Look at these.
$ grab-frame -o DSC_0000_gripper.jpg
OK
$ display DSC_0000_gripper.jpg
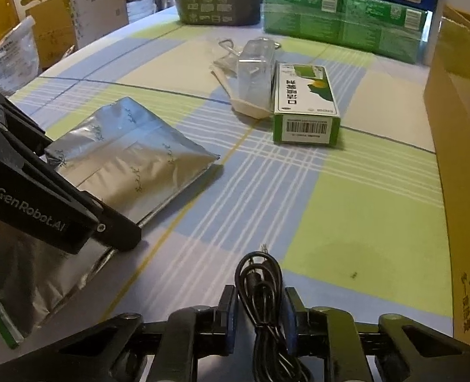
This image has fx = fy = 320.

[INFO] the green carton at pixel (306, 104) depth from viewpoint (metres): 0.264
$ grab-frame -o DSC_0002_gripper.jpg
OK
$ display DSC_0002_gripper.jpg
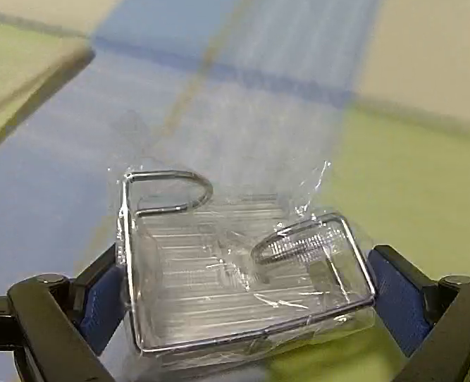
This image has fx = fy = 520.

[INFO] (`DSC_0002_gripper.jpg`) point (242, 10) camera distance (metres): 0.283
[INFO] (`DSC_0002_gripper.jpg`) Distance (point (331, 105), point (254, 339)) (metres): 0.143
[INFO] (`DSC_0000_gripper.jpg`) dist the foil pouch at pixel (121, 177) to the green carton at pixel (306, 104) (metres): 0.163
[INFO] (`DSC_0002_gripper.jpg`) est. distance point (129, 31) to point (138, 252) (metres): 0.172
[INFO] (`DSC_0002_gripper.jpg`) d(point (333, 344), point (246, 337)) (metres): 0.058
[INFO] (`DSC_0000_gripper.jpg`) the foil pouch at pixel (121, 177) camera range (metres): 0.183
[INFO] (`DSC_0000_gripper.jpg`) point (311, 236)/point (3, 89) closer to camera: point (311, 236)
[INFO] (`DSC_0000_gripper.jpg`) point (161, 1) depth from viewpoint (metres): 1.472
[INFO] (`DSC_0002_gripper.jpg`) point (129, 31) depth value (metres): 0.272
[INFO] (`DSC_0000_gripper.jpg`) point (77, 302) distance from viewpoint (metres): 0.168
